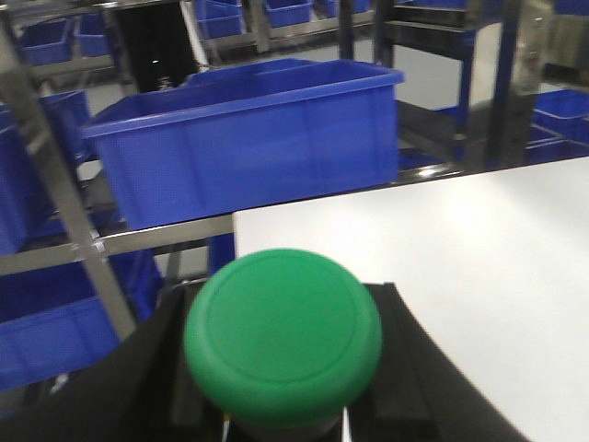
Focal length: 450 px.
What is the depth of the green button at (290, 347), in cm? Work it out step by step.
True span ≈ 3.5 cm
Edge pixels: (208, 280), (355, 400)
Span in the image = √((355 - 208)² + (400 - 280)²) = 190 px
Distance = focal length × true span / span in the image = 450 × 3.5 / 190 = 8.3 cm
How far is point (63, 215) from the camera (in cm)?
68.6
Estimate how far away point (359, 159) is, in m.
0.710
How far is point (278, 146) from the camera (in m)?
0.682
